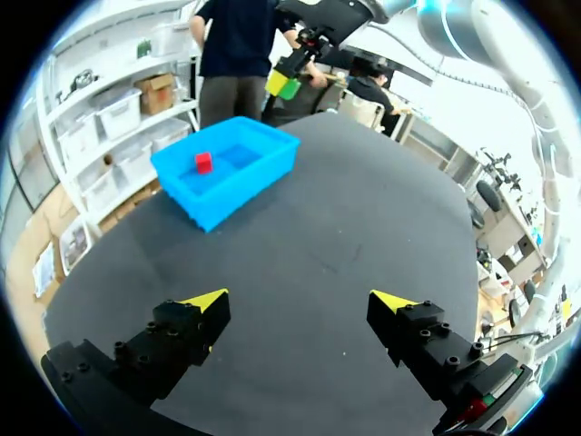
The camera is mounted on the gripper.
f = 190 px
Estimate the true distance between the point at (x=161, y=128) and the point at (x=326, y=314). Reply in plain English.

~64.2in

Work out how far the point at (x=265, y=309) is from the point at (x=431, y=290). Reply in plain English.

Looks like 11.1in.

What's the depth of the point at (x=326, y=314) in this frame? Reply in plain English.

Depth: 8.5in.

Based on this photo, what's the distance between the point at (x=174, y=243) and the point at (x=259, y=287)? Reply in plain English.

I get 5.5in.

Which one is farther, camera-wise: the point at (x=161, y=128) or the point at (x=167, y=182)? Reply in plain English.

The point at (x=161, y=128) is the more distant one.

